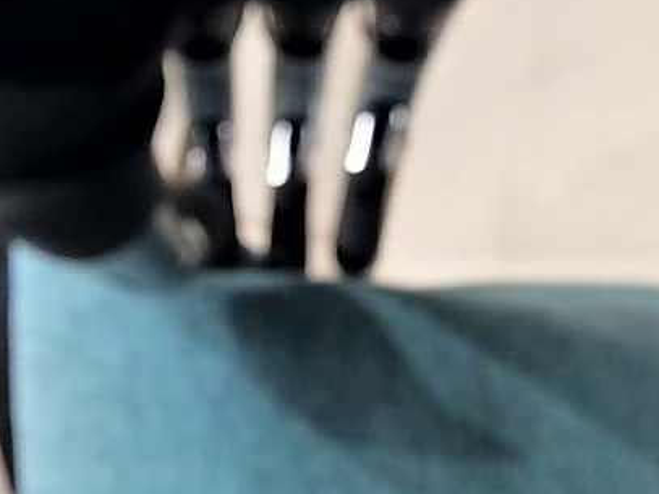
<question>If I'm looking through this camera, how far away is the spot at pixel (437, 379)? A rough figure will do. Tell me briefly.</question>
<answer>10 cm.</answer>
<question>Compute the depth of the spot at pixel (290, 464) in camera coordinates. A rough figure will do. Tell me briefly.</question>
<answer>The depth is 10 cm.</answer>
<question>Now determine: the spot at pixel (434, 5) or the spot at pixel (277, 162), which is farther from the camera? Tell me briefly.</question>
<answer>That would be the spot at pixel (277, 162).</answer>
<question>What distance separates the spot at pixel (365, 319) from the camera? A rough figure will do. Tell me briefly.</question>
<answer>Looks like 11 cm.</answer>
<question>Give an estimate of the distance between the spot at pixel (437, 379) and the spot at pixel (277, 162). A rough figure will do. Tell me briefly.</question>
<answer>Close to 6 cm.</answer>
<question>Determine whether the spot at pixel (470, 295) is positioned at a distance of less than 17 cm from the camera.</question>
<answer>yes</answer>
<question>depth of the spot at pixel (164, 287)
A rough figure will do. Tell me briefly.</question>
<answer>It's about 10 cm away.</answer>
